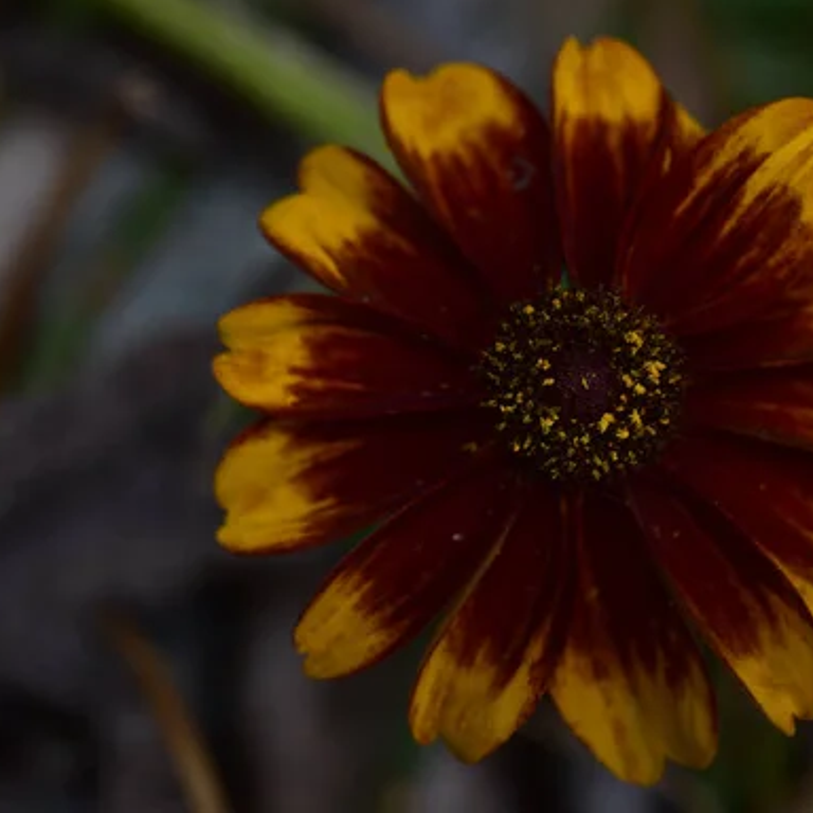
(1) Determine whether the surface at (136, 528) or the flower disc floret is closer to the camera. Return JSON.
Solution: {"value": "flower disc floret"}
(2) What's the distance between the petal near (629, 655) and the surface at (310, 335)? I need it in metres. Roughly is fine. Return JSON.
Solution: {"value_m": 0.03}
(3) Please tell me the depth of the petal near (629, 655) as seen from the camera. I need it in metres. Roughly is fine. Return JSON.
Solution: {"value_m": 0.13}
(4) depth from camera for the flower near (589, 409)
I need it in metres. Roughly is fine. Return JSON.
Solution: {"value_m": 0.14}
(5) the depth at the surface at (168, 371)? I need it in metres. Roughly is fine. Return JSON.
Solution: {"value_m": 0.18}
